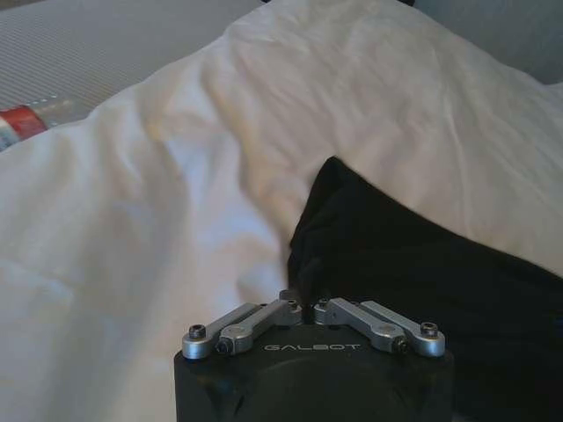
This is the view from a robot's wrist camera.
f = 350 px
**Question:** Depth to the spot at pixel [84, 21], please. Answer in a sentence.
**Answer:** Relative to the camera, the spot at pixel [84, 21] sits at a depth of 72.3 cm.

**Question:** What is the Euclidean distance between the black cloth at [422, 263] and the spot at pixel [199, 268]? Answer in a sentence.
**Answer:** The distance from the black cloth at [422, 263] to the spot at pixel [199, 268] is 18.1 cm.

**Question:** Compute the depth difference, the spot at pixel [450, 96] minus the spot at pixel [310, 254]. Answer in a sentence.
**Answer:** The spot at pixel [450, 96] is farther from the camera than the spot at pixel [310, 254] by 40.7 cm.

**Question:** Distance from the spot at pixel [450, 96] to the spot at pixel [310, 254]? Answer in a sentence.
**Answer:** The Euclidean distance from the spot at pixel [310, 254] to the spot at pixel [450, 96] measures 57.2 cm.

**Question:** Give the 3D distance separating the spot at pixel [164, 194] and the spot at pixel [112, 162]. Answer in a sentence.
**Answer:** The 3D distance between the spot at pixel [164, 194] and the spot at pixel [112, 162] comes to 4.1 cm.

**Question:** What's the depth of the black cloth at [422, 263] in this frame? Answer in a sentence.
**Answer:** Relative to the camera, the black cloth at [422, 263] sits at a depth of 29.0 cm.

